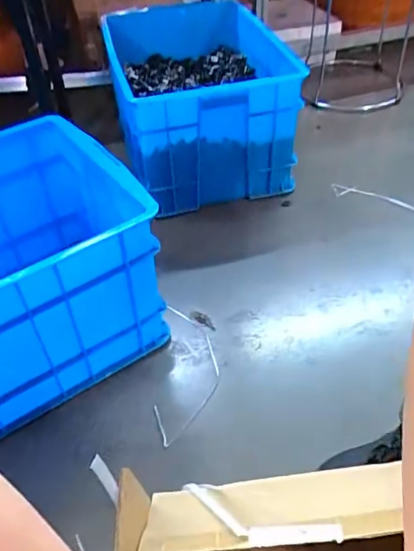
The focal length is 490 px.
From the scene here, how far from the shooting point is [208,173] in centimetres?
114.1

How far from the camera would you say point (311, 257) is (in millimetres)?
1030

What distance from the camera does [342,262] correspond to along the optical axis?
1013 mm

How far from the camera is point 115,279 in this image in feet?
2.34

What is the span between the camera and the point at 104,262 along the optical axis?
2.213ft

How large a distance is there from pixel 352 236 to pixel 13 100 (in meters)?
1.11

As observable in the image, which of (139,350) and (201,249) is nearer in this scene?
(139,350)

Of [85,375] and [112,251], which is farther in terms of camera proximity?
[85,375]

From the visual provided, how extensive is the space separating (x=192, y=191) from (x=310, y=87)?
2.738ft

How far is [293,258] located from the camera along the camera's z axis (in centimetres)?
103.6

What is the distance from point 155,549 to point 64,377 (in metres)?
0.39

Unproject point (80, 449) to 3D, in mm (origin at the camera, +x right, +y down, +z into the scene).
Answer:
(-199, 274, 777)

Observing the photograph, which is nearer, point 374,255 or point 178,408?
point 178,408

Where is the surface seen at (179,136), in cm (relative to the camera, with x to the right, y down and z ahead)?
(-5.7, -28.5, 100.1)

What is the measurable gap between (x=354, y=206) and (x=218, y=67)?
51.9 centimetres

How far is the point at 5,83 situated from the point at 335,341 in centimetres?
125.9

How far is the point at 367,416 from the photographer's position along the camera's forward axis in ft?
2.67

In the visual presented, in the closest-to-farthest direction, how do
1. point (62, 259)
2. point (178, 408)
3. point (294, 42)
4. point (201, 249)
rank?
1. point (62, 259)
2. point (178, 408)
3. point (201, 249)
4. point (294, 42)

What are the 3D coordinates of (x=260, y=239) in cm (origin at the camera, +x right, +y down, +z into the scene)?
(11.6, -7.8, 107.1)

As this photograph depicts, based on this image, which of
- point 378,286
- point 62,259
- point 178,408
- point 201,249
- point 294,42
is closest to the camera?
point 62,259

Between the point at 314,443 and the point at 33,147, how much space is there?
73.7 centimetres

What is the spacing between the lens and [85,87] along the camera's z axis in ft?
5.00

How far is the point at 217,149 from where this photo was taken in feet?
3.51
